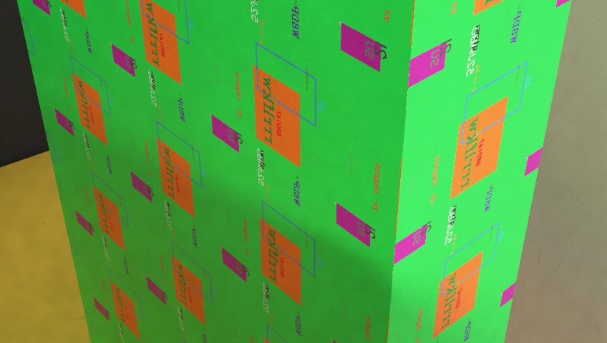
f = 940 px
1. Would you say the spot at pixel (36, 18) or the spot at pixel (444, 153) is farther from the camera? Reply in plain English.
It's the spot at pixel (36, 18).
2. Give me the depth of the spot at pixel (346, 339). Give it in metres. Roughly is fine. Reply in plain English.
Maybe 0.26 m.
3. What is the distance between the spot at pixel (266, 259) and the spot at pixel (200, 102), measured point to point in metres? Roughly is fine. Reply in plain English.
0.05 m or so.
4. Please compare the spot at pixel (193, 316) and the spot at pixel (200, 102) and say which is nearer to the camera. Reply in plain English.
That would be the spot at pixel (200, 102).
